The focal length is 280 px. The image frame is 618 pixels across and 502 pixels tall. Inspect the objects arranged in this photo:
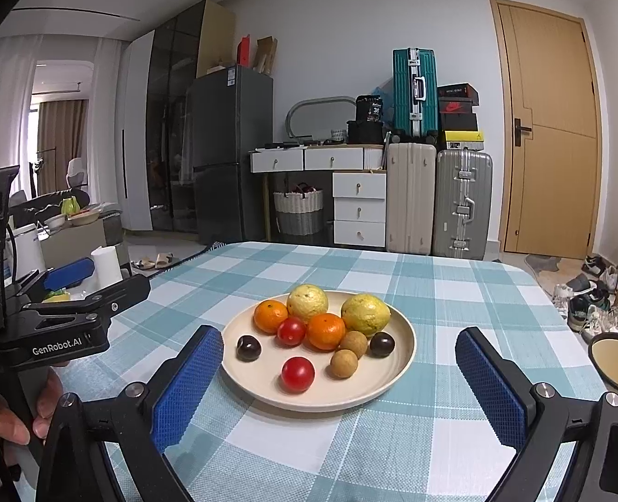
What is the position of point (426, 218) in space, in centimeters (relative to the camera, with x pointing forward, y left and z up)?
(158.9, -69.8, 19.5)

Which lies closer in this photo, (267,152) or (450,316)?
(450,316)

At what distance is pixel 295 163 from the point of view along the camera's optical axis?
5.925 feet

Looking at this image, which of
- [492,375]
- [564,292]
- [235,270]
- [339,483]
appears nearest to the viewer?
[492,375]

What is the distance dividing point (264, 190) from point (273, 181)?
0.445 feet

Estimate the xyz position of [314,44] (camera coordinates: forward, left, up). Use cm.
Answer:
(194.5, 0.0, 176.1)

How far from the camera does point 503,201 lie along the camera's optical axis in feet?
5.75

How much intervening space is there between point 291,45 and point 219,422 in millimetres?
2676

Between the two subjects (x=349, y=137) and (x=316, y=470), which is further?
(x=349, y=137)

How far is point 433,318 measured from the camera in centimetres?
32.8

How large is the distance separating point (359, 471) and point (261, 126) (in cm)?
234.7

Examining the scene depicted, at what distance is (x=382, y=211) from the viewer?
1703 mm

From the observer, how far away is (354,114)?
1944mm

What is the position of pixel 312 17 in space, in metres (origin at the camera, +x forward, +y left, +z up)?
(1.870, 0.040, 2.052)

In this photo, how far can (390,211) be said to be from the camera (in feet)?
5.50

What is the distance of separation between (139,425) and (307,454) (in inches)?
6.09

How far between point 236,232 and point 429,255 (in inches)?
55.50

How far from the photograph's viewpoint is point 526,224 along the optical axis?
5.632 feet

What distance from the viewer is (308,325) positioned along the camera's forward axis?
11.23 inches

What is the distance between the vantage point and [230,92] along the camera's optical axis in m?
1.82

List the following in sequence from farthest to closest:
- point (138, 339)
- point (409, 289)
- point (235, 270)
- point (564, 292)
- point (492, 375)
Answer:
point (564, 292), point (235, 270), point (409, 289), point (138, 339), point (492, 375)

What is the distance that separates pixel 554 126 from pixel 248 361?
246.0 cm

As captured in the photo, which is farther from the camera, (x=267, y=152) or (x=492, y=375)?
(x=267, y=152)
